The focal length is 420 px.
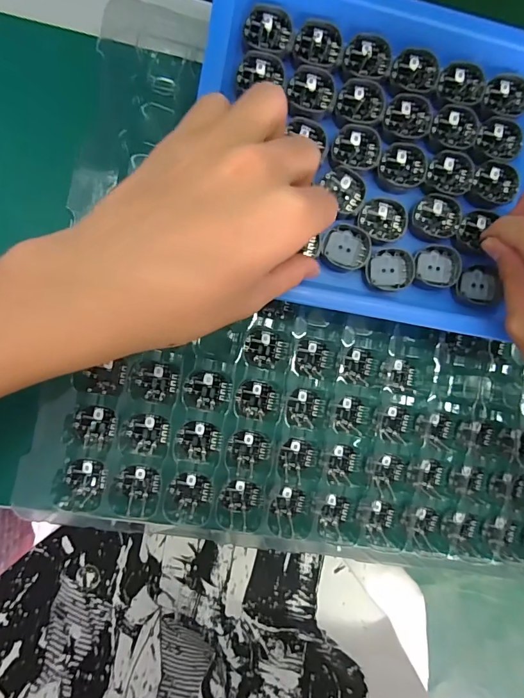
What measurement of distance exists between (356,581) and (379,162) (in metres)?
0.327

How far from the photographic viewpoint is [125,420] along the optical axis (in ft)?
0.856

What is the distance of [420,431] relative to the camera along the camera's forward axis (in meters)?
0.282

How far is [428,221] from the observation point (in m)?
0.251

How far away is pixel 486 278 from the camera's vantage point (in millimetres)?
257

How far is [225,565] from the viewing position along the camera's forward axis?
33.4cm

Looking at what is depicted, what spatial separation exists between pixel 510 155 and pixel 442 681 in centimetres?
131.5

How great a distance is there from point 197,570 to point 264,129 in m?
0.310

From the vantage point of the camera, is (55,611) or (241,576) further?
(241,576)

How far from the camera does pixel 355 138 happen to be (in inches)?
9.58

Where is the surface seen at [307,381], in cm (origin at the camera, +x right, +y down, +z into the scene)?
(2.9, 2.1, 26.2)

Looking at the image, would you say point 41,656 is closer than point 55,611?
Yes

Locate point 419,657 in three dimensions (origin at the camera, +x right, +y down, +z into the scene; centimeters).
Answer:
(13.9, 27.1, 36.5)

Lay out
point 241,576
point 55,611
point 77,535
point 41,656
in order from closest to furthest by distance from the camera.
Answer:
point 41,656 → point 55,611 → point 77,535 → point 241,576

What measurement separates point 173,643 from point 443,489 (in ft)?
0.679

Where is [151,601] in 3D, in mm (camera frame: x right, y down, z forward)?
(-78, 178, 293)

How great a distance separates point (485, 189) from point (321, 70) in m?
0.120

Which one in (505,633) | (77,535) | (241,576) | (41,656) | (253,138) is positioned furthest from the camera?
(505,633)

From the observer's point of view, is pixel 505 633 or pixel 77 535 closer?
pixel 77 535

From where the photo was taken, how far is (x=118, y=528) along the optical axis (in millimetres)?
312

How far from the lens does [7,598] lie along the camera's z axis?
8.96 inches

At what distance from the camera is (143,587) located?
0.298 m

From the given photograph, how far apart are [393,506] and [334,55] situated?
0.282 metres
